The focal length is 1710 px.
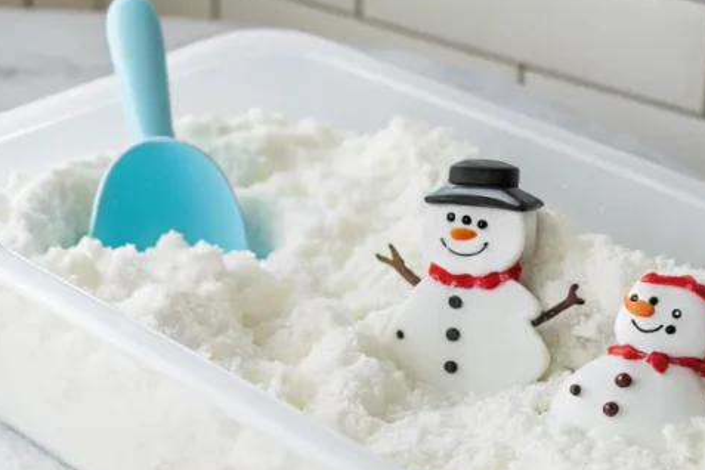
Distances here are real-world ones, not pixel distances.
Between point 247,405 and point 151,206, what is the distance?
0.27 metres

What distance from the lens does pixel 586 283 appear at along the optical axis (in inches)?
35.6

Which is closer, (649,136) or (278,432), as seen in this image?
(278,432)

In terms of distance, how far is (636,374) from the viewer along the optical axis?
32.1 inches

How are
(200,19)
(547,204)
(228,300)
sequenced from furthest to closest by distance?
1. (200,19)
2. (547,204)
3. (228,300)

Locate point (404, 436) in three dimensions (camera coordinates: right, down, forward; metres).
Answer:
(0.02, 0.09, 0.80)

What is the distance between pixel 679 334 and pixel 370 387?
15 centimetres

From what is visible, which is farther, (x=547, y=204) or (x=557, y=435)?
(x=547, y=204)

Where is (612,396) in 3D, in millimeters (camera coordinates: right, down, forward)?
(123, 77, 813)

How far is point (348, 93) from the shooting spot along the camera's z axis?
1.17 meters

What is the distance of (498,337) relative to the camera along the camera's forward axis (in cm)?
89

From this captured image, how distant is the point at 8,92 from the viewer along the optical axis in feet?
4.43

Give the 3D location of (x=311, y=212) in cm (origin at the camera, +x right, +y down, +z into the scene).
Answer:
(-2, -1, 101)

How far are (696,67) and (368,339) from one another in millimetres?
587

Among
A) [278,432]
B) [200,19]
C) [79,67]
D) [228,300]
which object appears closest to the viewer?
[278,432]

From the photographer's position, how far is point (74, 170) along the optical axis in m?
1.01

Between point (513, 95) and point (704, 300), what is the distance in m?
0.54

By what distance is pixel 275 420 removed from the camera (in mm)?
749

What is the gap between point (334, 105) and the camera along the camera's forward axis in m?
1.18

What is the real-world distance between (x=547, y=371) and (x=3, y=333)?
0.29m

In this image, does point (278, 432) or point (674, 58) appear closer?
point (278, 432)

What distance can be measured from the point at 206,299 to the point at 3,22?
669mm

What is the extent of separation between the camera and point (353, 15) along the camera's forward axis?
1.60 meters
